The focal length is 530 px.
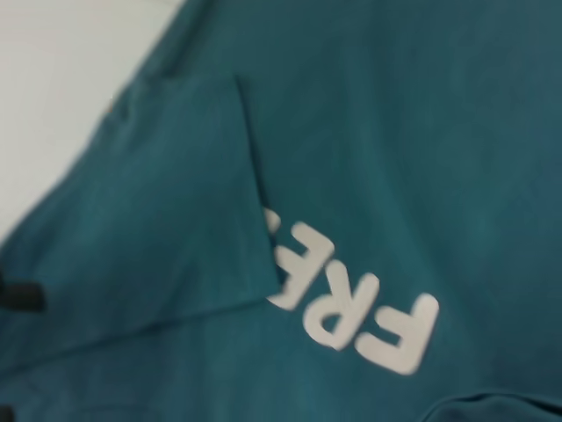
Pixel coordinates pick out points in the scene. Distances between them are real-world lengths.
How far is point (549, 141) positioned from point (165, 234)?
0.26m

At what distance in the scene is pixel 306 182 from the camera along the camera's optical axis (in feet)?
1.19

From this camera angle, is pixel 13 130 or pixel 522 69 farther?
pixel 13 130

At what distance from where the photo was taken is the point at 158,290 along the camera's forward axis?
350 mm

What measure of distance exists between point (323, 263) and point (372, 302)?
0.04 meters

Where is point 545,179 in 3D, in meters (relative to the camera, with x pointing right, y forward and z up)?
(0.156, 0.323, 0.020)

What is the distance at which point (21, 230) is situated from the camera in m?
0.39

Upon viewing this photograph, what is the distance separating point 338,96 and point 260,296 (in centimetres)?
15.8

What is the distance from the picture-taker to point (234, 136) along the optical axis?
39.2 cm

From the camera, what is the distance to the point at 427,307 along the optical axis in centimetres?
30.6

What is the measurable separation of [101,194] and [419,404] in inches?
10.24

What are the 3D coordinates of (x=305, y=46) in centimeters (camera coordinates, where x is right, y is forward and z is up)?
(1.5, 41.7, 13.0)

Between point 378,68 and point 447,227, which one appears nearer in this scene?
point 447,227

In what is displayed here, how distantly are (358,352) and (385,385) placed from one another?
22 millimetres

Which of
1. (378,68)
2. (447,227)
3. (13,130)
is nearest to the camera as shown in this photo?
(447,227)

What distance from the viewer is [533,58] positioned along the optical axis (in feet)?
1.19

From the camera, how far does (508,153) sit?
0.34m

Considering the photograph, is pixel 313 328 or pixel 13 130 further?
pixel 13 130

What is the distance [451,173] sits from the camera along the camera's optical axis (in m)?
0.34

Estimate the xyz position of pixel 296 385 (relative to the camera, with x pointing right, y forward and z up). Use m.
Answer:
(0.006, 0.303, -0.098)

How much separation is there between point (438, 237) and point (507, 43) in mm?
154

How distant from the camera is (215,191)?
37.4 cm

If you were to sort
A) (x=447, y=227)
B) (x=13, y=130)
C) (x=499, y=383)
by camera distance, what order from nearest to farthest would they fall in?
(x=499, y=383), (x=447, y=227), (x=13, y=130)
